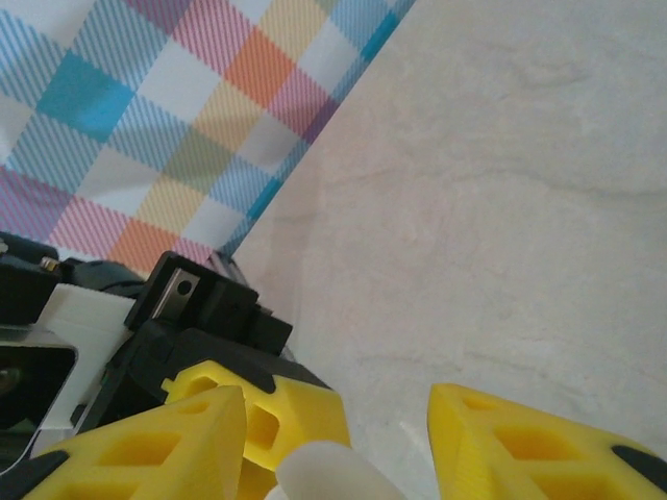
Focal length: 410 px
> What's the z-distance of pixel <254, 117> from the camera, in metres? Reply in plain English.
Relative to the camera, pixel <254, 117> sits at a depth of 0.668 metres.
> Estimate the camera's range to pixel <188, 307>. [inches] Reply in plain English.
The distance from the camera to pixel <188, 307> is 6.5 inches.
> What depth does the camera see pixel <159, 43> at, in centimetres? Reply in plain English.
From the viewpoint of this photo, pixel <159, 43> is 54.3 centimetres away.
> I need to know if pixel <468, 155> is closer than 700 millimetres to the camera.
Yep
